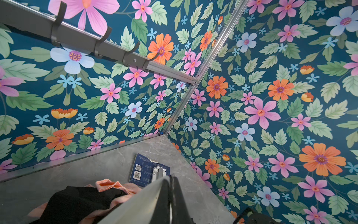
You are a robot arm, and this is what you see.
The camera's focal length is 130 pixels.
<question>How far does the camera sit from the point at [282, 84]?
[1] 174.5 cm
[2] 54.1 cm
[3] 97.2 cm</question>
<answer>[2]</answer>
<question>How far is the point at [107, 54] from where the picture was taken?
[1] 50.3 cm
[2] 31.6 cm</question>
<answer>[2]</answer>
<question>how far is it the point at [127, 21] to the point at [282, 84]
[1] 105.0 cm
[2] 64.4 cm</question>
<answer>[2]</answer>
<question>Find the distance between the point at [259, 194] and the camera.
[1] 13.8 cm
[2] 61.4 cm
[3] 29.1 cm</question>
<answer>[2]</answer>
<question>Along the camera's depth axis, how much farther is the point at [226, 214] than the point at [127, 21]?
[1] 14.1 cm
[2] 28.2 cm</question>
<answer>[2]</answer>
